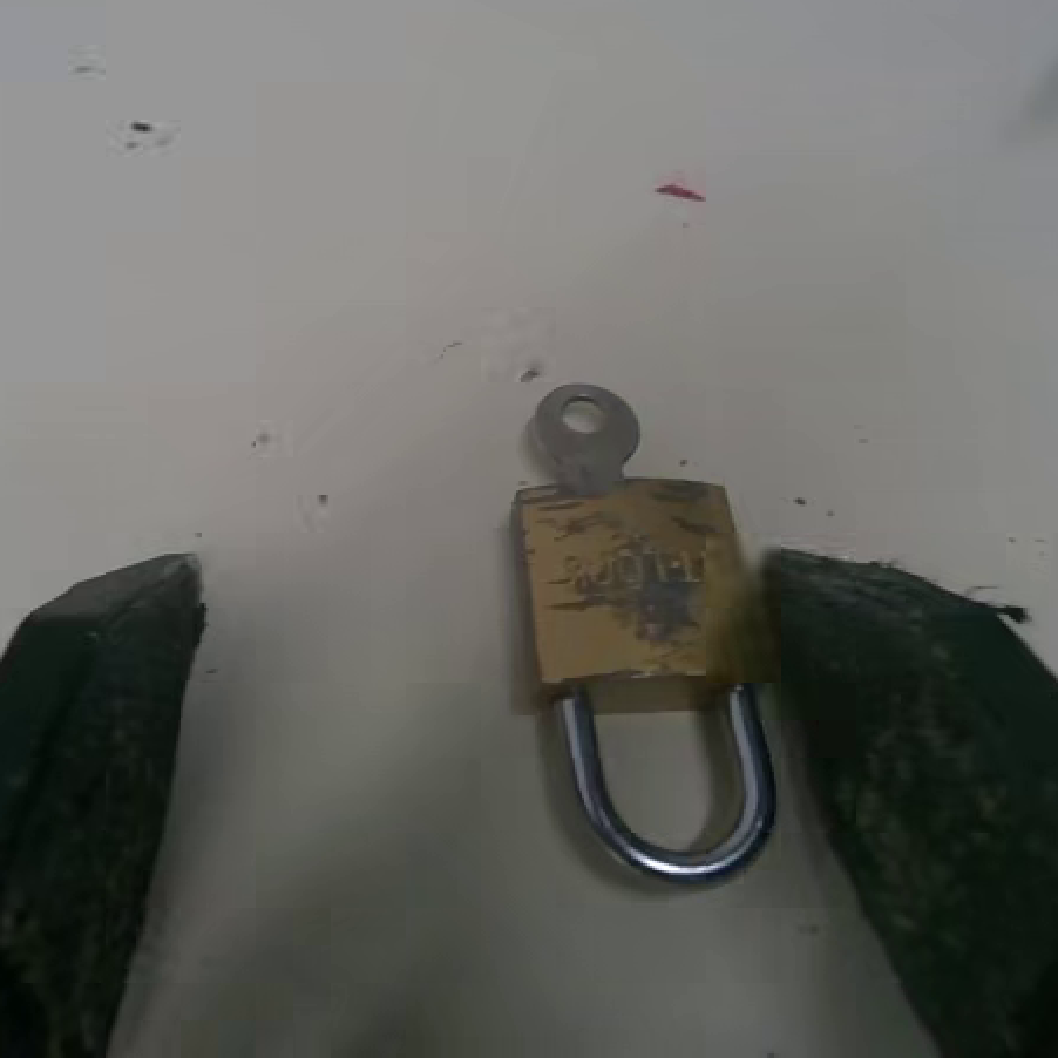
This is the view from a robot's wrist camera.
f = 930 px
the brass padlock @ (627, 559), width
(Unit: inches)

0.9 in

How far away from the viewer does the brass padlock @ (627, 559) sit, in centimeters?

9.9 cm

